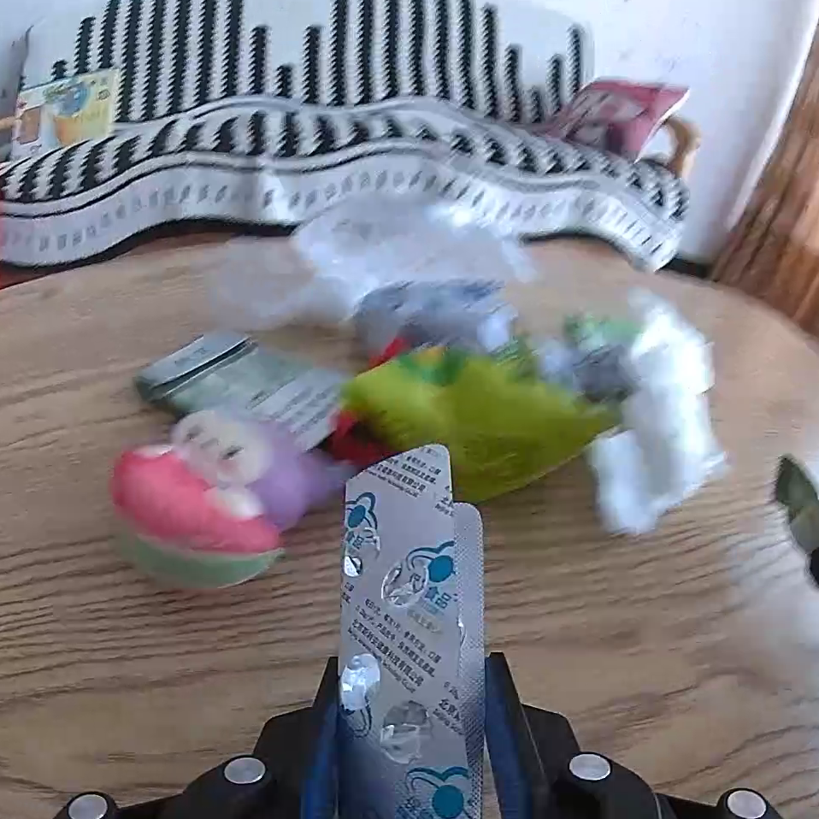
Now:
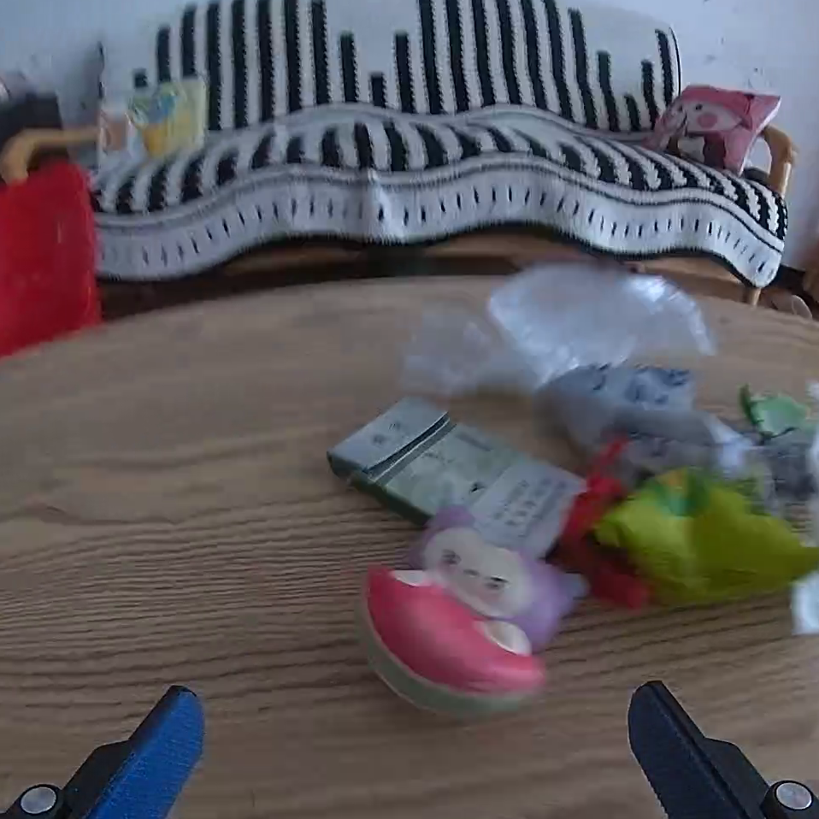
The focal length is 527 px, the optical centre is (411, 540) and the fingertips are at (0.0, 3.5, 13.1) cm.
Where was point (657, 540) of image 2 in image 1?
[400, 404]
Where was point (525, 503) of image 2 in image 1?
[306, 405]
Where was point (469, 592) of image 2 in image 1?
[207, 462]
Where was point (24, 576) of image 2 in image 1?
out of view
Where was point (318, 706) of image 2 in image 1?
[88, 592]
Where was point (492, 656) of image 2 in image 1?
[214, 517]
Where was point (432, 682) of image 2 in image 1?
[156, 543]
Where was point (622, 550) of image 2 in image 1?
[366, 419]
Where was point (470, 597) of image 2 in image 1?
[208, 466]
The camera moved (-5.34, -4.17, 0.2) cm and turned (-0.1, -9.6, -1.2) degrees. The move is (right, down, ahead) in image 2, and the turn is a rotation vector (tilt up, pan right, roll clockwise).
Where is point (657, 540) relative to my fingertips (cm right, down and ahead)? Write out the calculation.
In image 1: (400, 404)
Lens distortion: too large to triangulate
Depth ≈ 15.8 cm
Right of the camera ≈ 8.0 cm
Down from the camera ≈ 0.0 cm
From the fingertips = (right, down, depth) − fingertips = (8.0, 0.0, 15.8) − (0.0, 3.5, 13.1) = (8.0, -3.5, 2.7) cm
Is that point where the fingertips would close? no
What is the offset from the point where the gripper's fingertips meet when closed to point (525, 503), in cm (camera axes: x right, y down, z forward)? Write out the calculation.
In image 1: (306, 405)
Lens distortion: small
With the camera's turn undone = (306, 405) rotated by (0.1, 9.6, 1.2) degrees = (398, 405)
Disparity in x = 398 − 525 = -127 px
Pixels from centre = 398 − 411 = -13 px
Depth = (focal length × move right − pixels from centre × move ahead) ÷ disparity = (527 × (-5.34) − (-13) × 0.2) ÷ (-127) = (-2814.18 − (-2.6)) ÷ (-127) = -2811.58 ÷ (-127) = 22.1 cm
Right of the camera = (x − centre x) × depth ÷ focal length = (525 − 411) × 22.1 ÷ 527 = 4.8 cm
Down from the camera = (y − centre y) × depth ÷ focal length = (503 − 540) × 22.1 ÷ 527 = -1.6 cm
From the fingertips = (right, down, depth) − fingertips = (4.8, -1.6, 22.1) − (0.0, 3.5, 13.1) = (4.8, -5.1, 9.0) cm
Is that point where the fingertips would close? no
